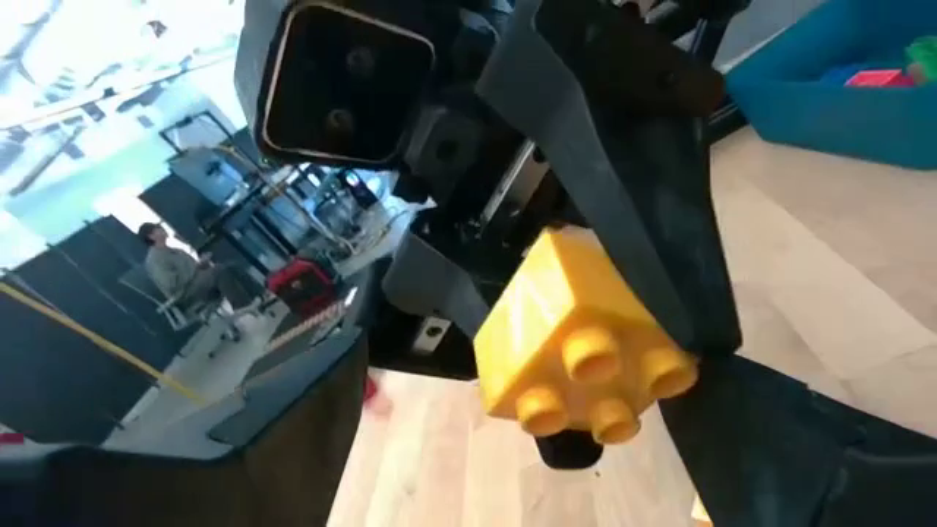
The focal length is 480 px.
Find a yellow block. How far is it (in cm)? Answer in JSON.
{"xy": [580, 360], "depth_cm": 7.3}
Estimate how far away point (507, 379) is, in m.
0.08
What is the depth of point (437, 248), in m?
0.14
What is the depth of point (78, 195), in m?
3.92
